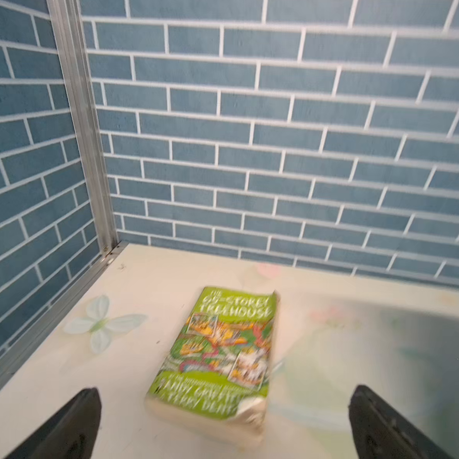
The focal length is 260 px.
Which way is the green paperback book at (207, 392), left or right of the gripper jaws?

left

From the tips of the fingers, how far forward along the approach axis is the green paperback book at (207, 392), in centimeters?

12.0

